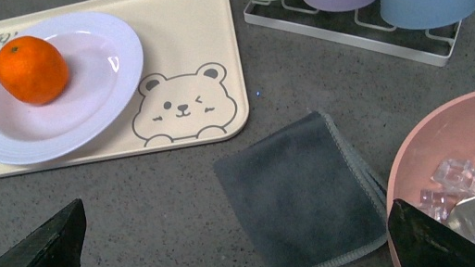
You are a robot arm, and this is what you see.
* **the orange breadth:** 7.9 centimetres.
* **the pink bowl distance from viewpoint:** 26.5 centimetres.
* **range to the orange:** 40.2 centimetres.
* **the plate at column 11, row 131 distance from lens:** 41.7 centimetres.
